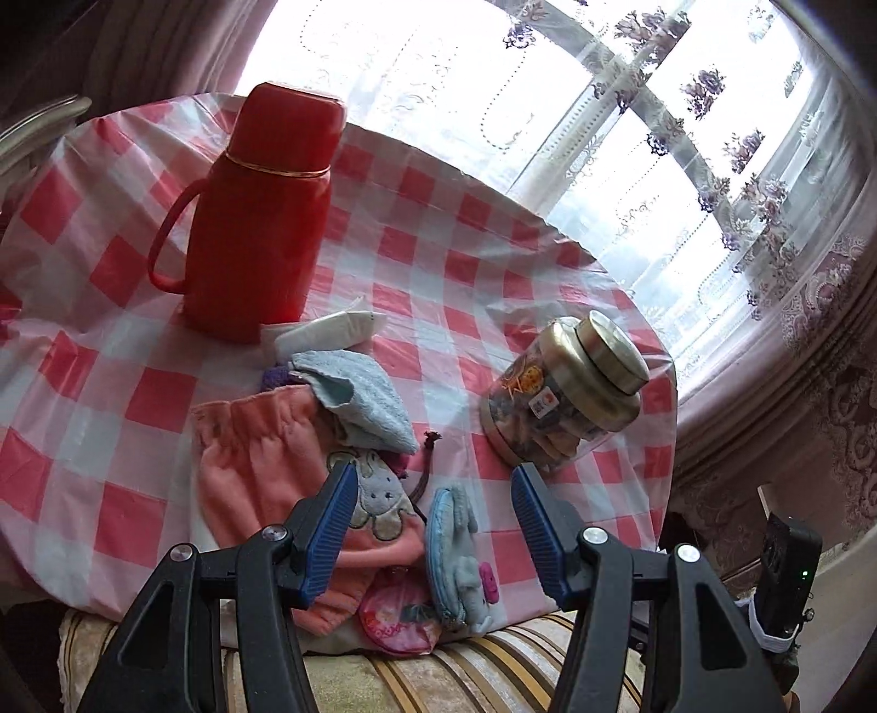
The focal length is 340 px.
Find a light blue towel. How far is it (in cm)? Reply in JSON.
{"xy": [368, 401], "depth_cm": 20.7}
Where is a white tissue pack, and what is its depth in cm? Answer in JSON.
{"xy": [329, 329], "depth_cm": 31.3}
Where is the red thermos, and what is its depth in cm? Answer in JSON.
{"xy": [258, 220], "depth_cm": 21.2}
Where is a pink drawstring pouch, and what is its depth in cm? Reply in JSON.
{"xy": [258, 467], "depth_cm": 17.5}
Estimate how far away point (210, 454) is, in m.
0.17
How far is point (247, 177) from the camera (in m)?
0.19
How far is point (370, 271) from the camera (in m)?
0.46
